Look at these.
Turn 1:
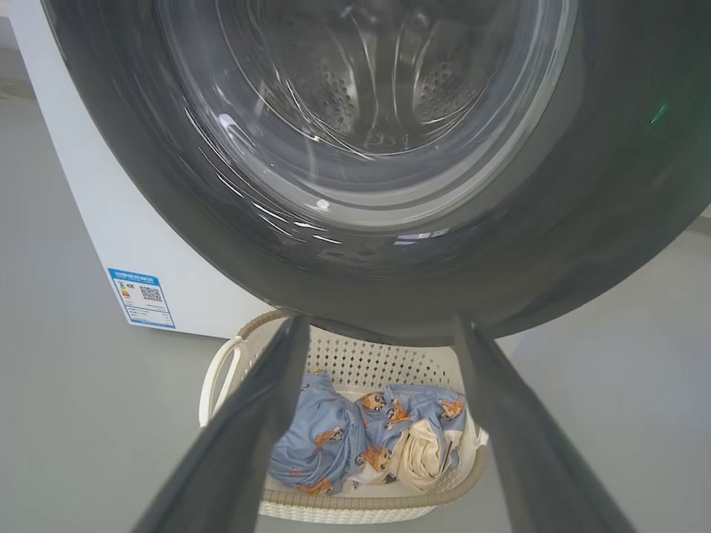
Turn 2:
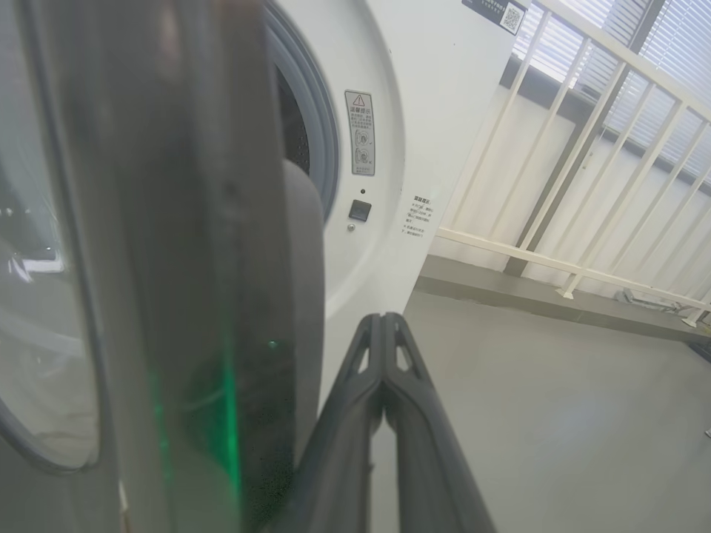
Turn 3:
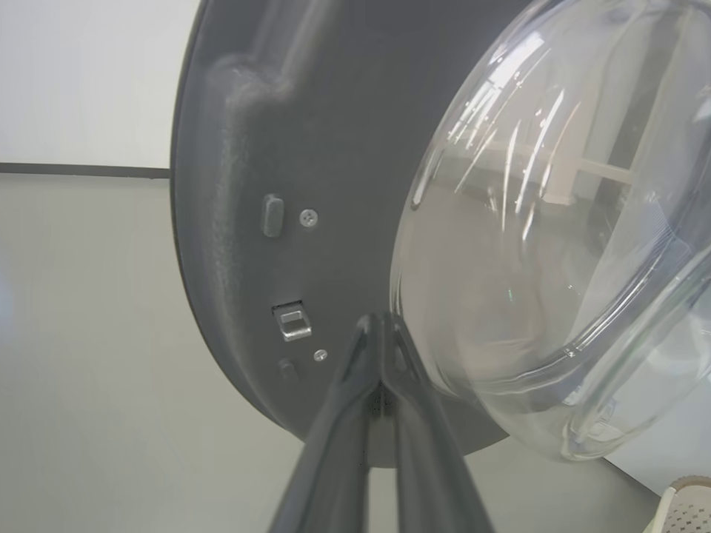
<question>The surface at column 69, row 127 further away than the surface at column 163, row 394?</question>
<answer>yes</answer>
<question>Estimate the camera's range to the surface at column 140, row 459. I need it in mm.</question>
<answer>508</answer>
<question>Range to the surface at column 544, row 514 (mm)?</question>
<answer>472</answer>
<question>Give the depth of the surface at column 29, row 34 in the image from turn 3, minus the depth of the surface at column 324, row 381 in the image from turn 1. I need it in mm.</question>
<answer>478</answer>
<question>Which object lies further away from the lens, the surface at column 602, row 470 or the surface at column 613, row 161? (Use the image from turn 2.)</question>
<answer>surface at column 613, row 161</answer>
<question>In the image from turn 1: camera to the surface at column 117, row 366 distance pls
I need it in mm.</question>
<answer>533</answer>
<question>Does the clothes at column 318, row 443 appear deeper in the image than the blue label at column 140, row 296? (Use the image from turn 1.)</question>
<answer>no</answer>
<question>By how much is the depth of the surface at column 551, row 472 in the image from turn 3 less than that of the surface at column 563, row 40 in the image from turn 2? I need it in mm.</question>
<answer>537</answer>
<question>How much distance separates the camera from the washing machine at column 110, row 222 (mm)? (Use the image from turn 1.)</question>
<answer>442</answer>
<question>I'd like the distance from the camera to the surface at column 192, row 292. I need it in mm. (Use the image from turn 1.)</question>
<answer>503</answer>
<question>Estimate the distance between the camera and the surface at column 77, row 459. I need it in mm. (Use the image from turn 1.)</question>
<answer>442</answer>
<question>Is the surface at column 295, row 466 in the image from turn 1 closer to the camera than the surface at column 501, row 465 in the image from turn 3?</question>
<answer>yes</answer>
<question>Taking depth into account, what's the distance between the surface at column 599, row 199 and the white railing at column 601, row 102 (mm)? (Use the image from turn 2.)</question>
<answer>384</answer>
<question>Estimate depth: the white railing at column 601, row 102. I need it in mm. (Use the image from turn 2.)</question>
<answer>1155</answer>
